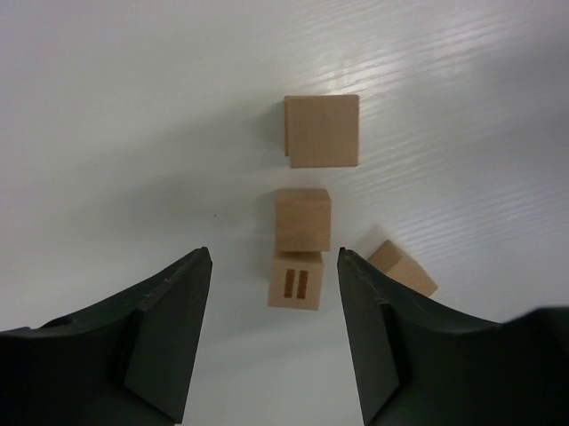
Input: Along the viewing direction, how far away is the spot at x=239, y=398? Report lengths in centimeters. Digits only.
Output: 25.3
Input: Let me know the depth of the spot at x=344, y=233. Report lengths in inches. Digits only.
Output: 8.6
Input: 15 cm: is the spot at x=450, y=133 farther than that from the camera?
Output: Yes
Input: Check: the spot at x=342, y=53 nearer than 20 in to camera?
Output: Yes
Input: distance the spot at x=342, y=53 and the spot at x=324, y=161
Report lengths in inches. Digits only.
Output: 3.1
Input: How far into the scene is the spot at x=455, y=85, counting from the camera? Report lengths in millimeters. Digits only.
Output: 194
